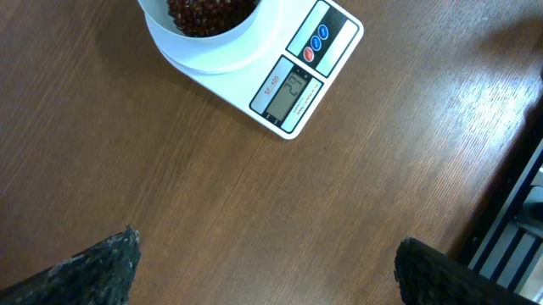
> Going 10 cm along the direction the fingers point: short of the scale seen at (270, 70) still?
Yes
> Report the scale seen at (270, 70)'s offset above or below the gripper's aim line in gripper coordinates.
Up: 2.2 cm
